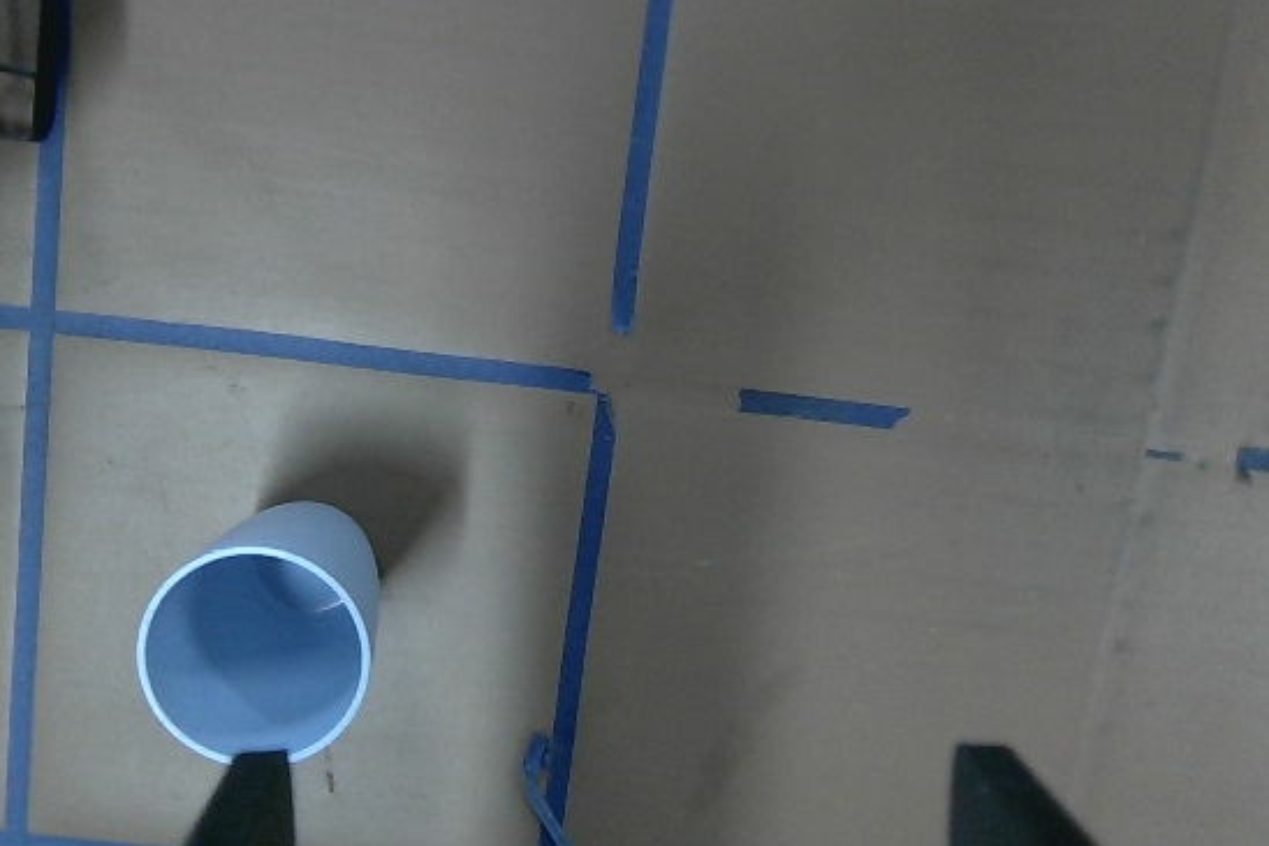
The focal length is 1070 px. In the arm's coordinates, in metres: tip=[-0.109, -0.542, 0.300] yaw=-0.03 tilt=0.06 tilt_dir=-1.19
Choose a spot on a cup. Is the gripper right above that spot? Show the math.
Cup: pixel (255, 636)
Going straight down, the gripper lands at: (555, 395)
Offset right in the picture ≈ -0.125 m
Offset up in the picture ≈ -0.094 m
Picture right, in the arm's axes = (cos(yaw), sin(yaw)) = (cos(-0.03), sin(-0.03)) = (1.000, -0.030)
Picture up, in the arm's axes = (-sin(yaw), cos(yaw)) = (0.030, 1.000)
Move = offset right * picture right + offset up * picture up = -0.125 * (1.000, -0.030) + (-0.094) * (0.030, 1.000) = (-0.128, -0.090) m
Goal = tip + move = (-0.109, -0.542) + (-0.128, -0.090) = (-0.237, -0.632) m
Distance to move = sqrt((-0.128)^2 + (-0.090)^2) = 0.156 m
Lined up (within 0.02 m)? 0.156 >= 0.02, so no
